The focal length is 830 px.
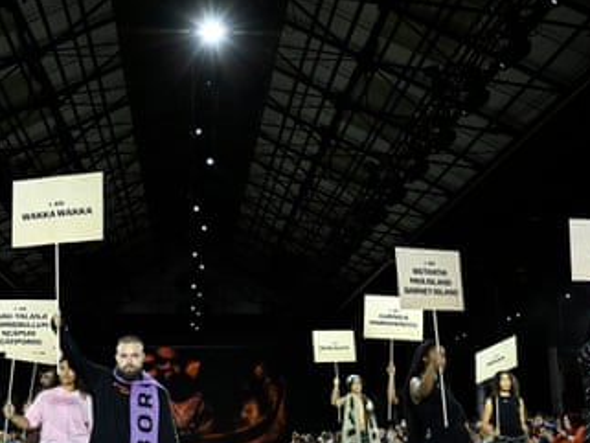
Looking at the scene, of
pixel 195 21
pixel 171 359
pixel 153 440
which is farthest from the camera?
pixel 171 359

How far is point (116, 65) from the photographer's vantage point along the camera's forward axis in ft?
64.6

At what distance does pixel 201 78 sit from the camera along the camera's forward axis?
735 inches

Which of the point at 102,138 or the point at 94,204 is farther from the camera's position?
the point at 102,138

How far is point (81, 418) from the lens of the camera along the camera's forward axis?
236 inches

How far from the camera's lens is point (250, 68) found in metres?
20.1

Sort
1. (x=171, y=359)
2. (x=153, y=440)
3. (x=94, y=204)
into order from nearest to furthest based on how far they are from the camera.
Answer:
(x=153, y=440) → (x=94, y=204) → (x=171, y=359)

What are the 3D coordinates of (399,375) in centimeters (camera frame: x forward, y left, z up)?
(3160, -401, -592)

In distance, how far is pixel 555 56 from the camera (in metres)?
14.3

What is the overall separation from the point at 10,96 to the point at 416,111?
29.7 feet

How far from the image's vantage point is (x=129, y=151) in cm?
2589

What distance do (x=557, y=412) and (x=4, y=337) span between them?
15420 mm

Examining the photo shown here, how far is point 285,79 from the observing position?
20.7m

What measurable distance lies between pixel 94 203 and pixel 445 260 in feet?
10.1

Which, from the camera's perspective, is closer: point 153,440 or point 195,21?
point 153,440

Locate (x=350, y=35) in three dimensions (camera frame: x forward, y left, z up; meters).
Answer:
(17.13, -1.10, 3.73)

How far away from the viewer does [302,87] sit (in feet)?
67.7

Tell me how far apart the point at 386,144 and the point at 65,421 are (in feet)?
53.7

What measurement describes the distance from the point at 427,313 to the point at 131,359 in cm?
2326

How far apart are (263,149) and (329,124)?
4577mm

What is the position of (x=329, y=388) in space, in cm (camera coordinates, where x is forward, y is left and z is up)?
(3496, -148, -712)

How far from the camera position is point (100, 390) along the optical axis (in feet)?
14.6

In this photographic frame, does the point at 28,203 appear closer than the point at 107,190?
Yes
